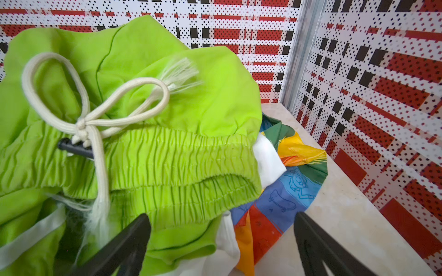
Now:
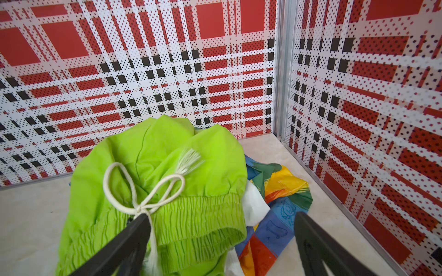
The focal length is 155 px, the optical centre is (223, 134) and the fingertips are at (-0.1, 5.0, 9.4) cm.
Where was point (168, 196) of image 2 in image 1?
[139, 113]
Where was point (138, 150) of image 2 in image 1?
[103, 54]
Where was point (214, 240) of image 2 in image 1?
[206, 196]
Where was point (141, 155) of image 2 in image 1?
[106, 62]
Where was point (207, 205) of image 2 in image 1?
[200, 145]
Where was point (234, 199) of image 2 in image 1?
[244, 141]
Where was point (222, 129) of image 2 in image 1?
[232, 54]
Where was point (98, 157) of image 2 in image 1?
[29, 46]
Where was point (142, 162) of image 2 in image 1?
[107, 73]
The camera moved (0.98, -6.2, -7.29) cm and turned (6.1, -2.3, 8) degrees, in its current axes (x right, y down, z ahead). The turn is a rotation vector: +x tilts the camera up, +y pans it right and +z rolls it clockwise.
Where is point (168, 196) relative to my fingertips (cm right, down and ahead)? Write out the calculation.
In image 1: (139, 113)
Lens distortion: small, but non-square pixels can throw off triangulation
Estimated depth ≈ 19.4 cm
Right of the camera ≈ -6.9 cm
Down from the camera ≈ 7.2 cm
From the fingertips = (right, down, depth) − fingertips = (-6.9, 7.2, 19.4) − (-0.1, 5.0, 9.4) = (-6.8, 2.2, 10.0) cm
Is that point where the fingertips would close? no
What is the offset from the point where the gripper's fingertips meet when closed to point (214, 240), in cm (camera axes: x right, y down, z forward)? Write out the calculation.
In image 1: (206, 196)
Lens distortion: small, but non-square pixels can throw off triangulation
Estimated depth ≈ 18.8 cm
Right of the camera ≈ -1.1 cm
Down from the camera ≈ 12.0 cm
From the fingertips = (right, down, depth) − fingertips = (-1.1, 12.0, 18.8) − (-0.1, 5.0, 9.4) = (-1.0, 7.0, 9.4) cm
Is that point where the fingertips would close? no
